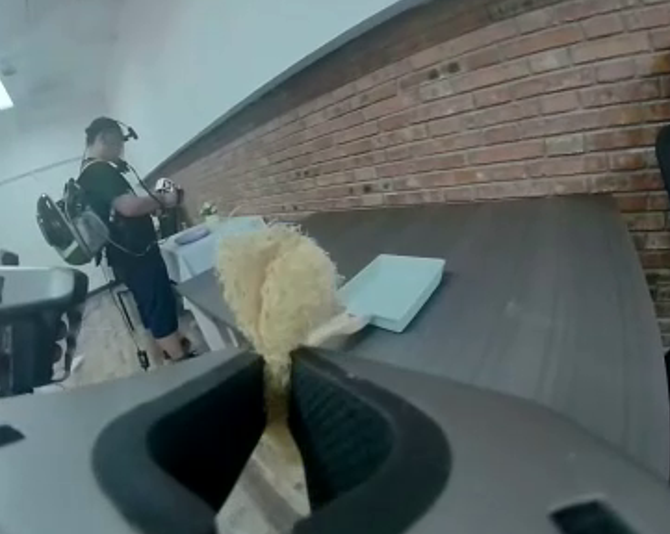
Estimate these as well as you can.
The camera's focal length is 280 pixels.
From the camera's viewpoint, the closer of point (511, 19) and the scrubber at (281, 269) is the scrubber at (281, 269).
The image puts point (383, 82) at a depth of 877 millimetres.
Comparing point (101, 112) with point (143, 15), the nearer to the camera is point (143, 15).
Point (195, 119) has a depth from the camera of 1508 millimetres.
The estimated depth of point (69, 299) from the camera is 143 millimetres.
